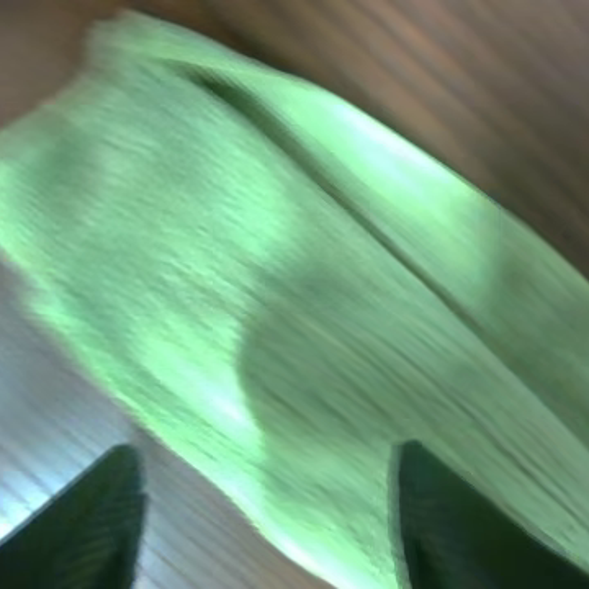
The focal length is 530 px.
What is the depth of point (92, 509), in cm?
6.9
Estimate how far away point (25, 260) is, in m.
0.18
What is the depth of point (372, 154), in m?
0.18
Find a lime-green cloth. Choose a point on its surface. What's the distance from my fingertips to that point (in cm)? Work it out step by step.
Where the fingertips would meet: at (259, 487), depth ≈ 9.5 cm
Lime-green cloth: at (310, 305), depth ≈ 17.7 cm
Ahead = object depth − fingertip depth = 17.7 − 9.5 = 8.2 cm
Right of the fingertips ≈ 1.7 cm
Down from the fingertips ≈ -3.1 cm
Total distance = √(ahead² + right² + down²) = √(8.2² + 1.7² + (-3.1)²) = 8.9 cm
